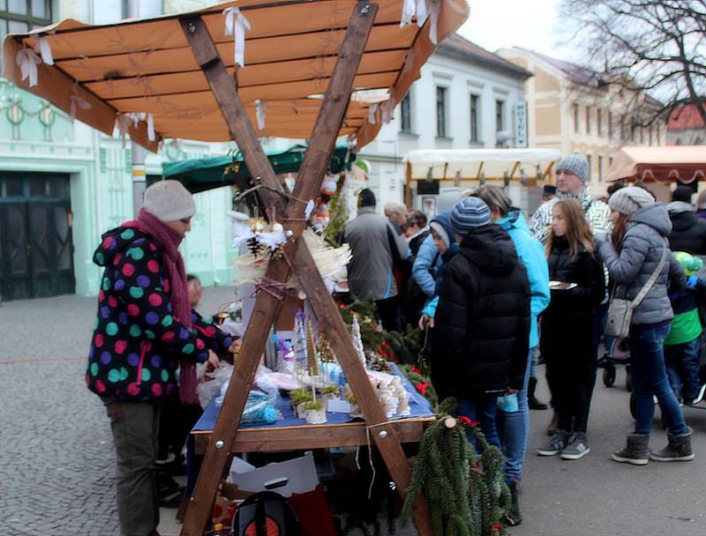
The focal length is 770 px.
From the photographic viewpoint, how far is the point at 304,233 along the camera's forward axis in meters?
3.32

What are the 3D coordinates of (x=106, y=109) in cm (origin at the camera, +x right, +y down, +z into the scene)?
(-163, -105, 510)

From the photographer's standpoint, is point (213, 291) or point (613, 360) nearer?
point (613, 360)

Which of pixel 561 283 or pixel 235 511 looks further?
pixel 561 283

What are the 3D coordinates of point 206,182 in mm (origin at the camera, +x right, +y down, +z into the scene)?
(-1275, -743, 6738)

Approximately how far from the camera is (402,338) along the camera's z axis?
5.50 metres

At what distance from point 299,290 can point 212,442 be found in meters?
0.73

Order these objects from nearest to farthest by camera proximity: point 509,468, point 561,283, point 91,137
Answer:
point 509,468 → point 561,283 → point 91,137

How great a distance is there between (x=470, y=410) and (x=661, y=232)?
1964mm

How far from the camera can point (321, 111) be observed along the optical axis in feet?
10.4

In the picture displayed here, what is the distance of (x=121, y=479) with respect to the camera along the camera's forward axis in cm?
350

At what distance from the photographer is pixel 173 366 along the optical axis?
364 cm

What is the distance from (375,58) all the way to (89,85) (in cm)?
168

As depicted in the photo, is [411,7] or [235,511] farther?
[235,511]

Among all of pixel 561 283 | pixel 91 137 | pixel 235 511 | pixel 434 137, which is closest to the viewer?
pixel 235 511

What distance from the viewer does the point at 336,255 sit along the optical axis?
3354mm

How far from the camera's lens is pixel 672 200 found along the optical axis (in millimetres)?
7652

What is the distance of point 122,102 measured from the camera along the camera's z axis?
197 inches

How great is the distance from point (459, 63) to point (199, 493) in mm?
29640

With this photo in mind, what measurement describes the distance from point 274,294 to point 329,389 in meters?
0.63

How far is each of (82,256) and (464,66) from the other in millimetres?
19793

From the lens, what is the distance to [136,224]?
11.7ft

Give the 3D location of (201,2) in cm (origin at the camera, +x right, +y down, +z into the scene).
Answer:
(-373, -656, 1903)
